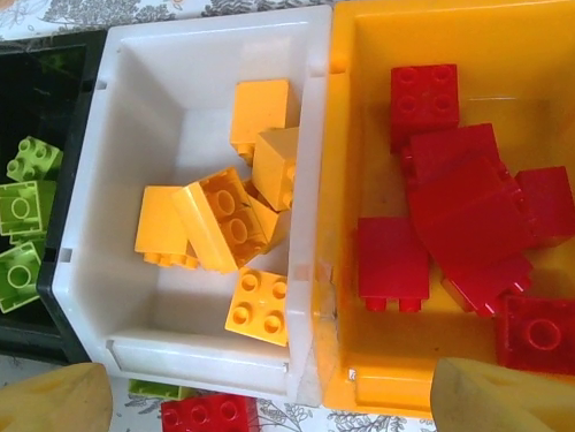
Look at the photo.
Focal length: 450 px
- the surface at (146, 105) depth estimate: 0.254m.
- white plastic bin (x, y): (170, 83)
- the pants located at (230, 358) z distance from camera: Not visible.
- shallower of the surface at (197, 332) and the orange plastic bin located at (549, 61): The orange plastic bin located at (549, 61).
